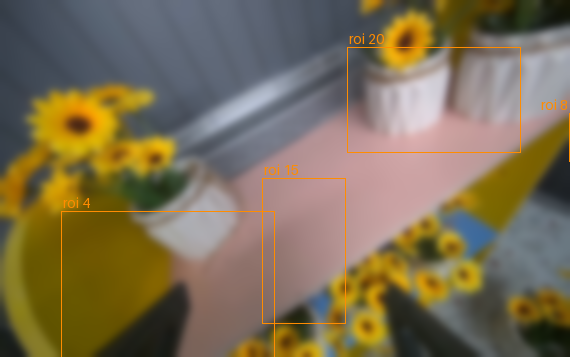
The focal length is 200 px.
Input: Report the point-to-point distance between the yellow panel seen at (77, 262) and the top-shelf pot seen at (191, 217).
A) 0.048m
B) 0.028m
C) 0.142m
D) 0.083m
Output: D)
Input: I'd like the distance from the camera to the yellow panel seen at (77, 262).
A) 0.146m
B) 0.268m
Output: A)
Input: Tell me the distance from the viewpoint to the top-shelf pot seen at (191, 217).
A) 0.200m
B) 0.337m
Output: A)
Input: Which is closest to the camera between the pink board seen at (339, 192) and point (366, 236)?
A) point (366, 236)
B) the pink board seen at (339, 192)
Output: A)
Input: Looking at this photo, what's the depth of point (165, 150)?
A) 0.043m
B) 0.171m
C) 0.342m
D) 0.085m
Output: B)
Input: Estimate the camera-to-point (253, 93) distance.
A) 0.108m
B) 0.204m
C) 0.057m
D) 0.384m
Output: D)
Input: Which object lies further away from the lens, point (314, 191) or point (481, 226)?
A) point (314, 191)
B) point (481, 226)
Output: B)
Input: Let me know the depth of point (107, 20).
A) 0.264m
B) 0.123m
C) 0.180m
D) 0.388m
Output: A)
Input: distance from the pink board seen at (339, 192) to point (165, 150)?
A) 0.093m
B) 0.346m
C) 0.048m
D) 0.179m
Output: D)
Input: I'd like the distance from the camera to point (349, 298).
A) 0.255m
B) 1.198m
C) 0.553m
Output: A)
